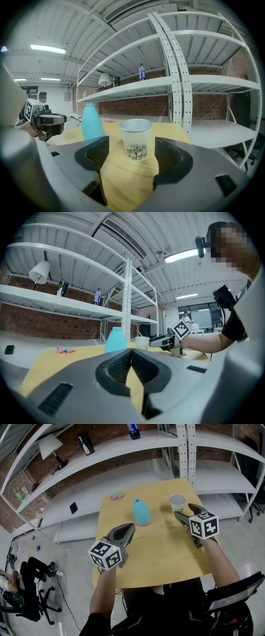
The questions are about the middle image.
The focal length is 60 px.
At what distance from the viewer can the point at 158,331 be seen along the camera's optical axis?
1.333 metres

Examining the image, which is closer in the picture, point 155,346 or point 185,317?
point 155,346

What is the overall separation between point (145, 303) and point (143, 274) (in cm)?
110.7

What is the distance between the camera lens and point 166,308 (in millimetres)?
4529

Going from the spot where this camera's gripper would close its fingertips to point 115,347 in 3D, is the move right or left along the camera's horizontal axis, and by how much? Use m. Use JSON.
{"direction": "left", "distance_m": 0.052}

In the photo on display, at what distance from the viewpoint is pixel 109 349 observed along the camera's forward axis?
14.8 cm

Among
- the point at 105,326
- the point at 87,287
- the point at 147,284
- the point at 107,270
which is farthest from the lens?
the point at 147,284

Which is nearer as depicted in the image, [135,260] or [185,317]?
[135,260]

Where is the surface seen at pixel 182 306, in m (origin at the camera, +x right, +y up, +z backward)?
(3.796, 0.832, -4.015)

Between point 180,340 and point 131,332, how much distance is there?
1.454 metres

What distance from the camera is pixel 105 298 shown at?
1043 mm

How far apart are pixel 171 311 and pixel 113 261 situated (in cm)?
491.0

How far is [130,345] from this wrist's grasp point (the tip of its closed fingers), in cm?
37.2

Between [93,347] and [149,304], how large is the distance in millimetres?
1325

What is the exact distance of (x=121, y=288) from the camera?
144.4 centimetres

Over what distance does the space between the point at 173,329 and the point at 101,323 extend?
1013 millimetres

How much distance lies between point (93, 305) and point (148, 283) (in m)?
1.219

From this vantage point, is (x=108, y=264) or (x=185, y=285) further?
(x=185, y=285)

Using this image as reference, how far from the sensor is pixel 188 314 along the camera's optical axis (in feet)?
11.998

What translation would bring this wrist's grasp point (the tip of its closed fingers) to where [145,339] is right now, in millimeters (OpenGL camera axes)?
(56, -52, -178)

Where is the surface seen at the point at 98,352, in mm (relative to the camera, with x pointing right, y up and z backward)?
(-174, -179, -275)

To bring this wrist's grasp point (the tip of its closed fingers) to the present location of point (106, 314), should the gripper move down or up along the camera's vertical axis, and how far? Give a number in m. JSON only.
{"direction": "up", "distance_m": 0.082}

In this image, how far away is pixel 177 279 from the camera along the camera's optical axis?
2082 millimetres

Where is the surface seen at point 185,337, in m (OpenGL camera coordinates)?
(0.231, -0.086, -0.216)

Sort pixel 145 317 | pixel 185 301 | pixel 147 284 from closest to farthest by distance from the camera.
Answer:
pixel 147 284
pixel 145 317
pixel 185 301

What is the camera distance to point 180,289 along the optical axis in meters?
2.576

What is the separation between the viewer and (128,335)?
2.154 ft
